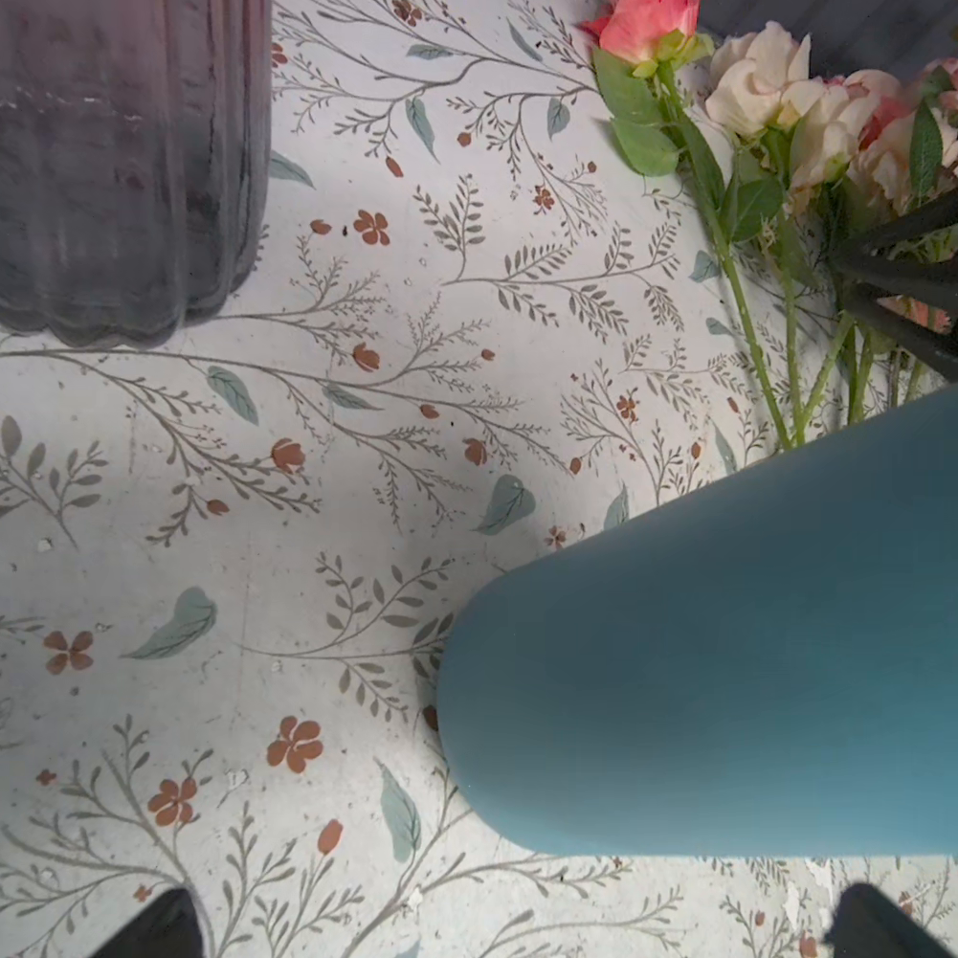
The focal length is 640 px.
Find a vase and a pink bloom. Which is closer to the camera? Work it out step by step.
Vase: pixel (52, 117), depth ≈ 13.7 cm
Pink bloom: pixel (626, 33), depth ≈ 38.1 cm
Compare the depths: 13.7 < 38.1
Answer: vase
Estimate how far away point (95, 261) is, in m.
0.167
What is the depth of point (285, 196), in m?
0.255
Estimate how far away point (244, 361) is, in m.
0.229
